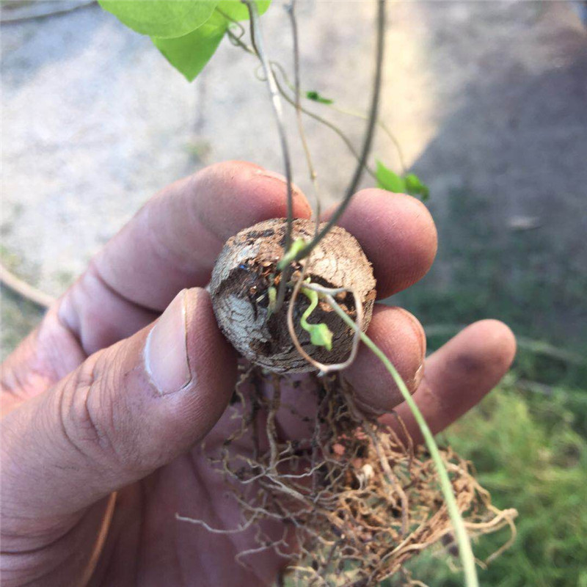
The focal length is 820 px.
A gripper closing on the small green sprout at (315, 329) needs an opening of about 4 millimetres.
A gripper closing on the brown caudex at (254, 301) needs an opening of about 35 millimetres.
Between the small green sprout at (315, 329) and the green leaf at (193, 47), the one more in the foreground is the small green sprout.
